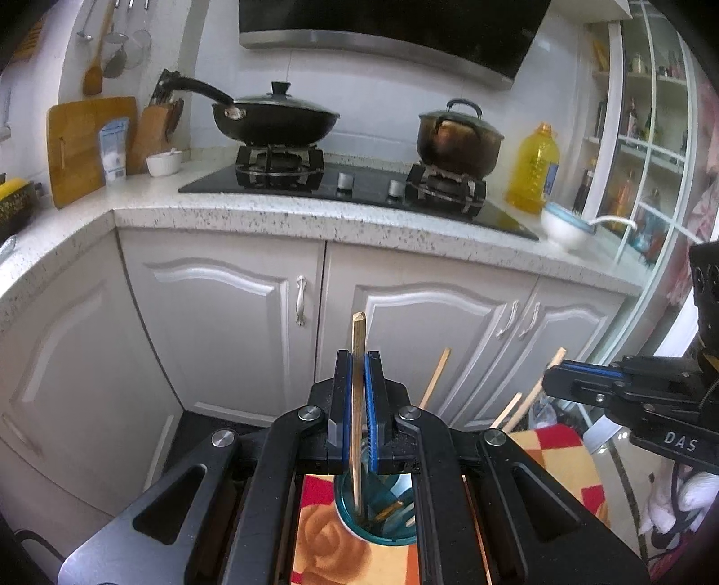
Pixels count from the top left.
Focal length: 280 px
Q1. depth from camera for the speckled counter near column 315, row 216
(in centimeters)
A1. About 39.5cm from the camera.

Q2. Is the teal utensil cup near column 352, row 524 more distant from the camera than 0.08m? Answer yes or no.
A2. yes

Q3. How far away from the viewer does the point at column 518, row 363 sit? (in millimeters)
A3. Roughly 648mm from the viewpoint.

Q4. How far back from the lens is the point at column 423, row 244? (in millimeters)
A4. Close to 424mm.

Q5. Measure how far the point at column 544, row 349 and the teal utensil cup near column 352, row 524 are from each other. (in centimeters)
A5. Straight line: 68.7cm.

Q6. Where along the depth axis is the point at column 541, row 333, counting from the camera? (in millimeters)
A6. Roughly 587mm.

